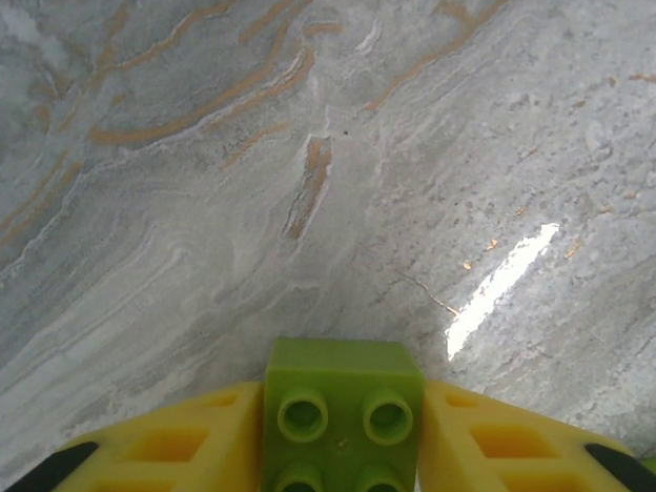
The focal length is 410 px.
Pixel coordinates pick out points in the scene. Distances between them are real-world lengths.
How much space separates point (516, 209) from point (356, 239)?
0.039 meters

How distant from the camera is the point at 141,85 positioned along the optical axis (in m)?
0.092

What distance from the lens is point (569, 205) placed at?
99mm

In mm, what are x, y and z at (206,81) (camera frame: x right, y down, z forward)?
(-27, -37, 93)

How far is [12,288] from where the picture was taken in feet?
0.310

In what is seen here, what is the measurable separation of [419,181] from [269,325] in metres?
0.049

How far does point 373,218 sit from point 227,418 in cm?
5.3

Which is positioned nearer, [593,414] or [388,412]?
[388,412]

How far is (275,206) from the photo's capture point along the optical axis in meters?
0.096

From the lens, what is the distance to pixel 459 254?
9.9cm

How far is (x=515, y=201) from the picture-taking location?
98 millimetres

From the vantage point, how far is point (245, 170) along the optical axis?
0.095m

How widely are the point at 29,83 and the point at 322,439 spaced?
9.9 cm

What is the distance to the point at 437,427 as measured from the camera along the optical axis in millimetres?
71

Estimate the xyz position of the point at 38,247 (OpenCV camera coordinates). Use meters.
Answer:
(-0.066, 0.000, 0.094)

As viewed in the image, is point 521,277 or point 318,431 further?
point 521,277

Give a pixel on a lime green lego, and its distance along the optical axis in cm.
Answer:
[344, 417], 8.2 cm
